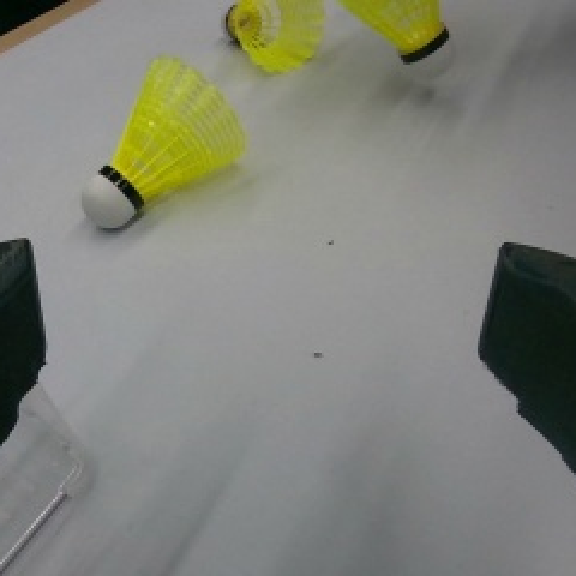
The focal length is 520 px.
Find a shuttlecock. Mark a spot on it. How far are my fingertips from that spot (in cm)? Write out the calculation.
Where the fingertips would meet: at (251, 265), depth ≈ 10.8 cm
Shuttlecock: at (274, 27), depth ≈ 36.0 cm
Forward = object depth − fingertip depth = 36.0 − 10.8 = 25.2 cm
Right of the fingertips ≈ 2.8 cm
Down from the fingertips ≈ -17.6 cm
Straight-line distance = √(forward² + right² + down²) = √(25.2² + 2.8² + (-17.6)²) = 30.9 cm
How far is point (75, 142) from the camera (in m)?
0.327
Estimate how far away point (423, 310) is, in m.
0.199
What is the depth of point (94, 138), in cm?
32.8
